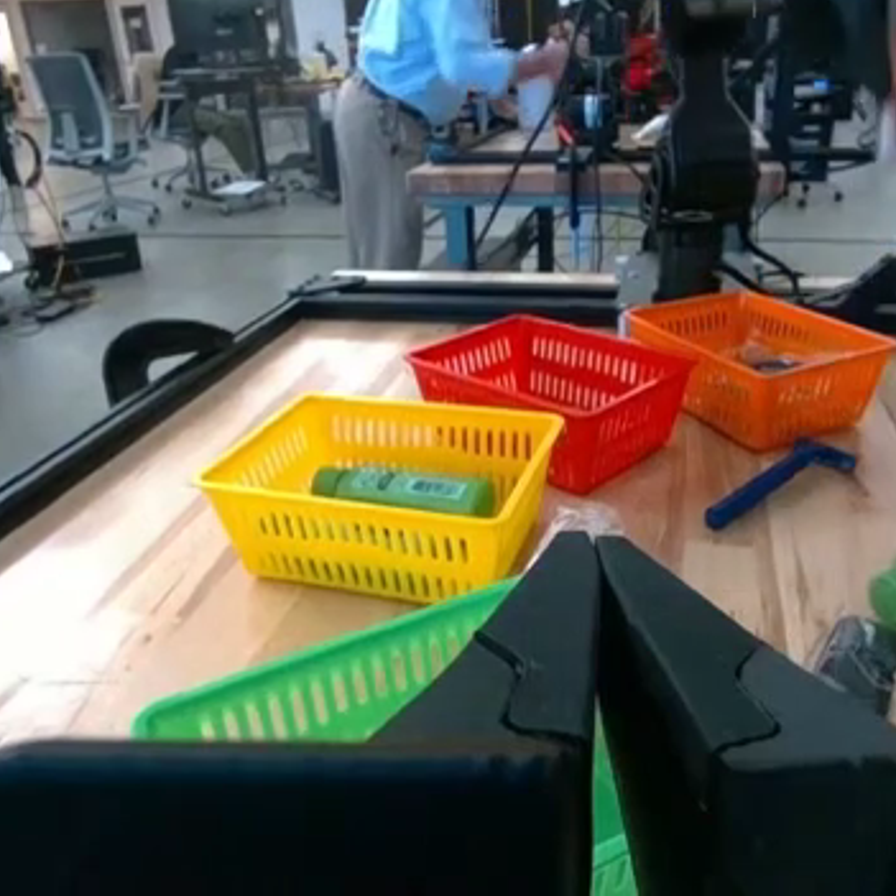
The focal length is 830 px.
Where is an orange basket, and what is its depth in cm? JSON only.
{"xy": [767, 409], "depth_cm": 49.0}
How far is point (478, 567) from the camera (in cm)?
36.5
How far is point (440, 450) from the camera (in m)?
0.457
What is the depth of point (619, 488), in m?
0.482
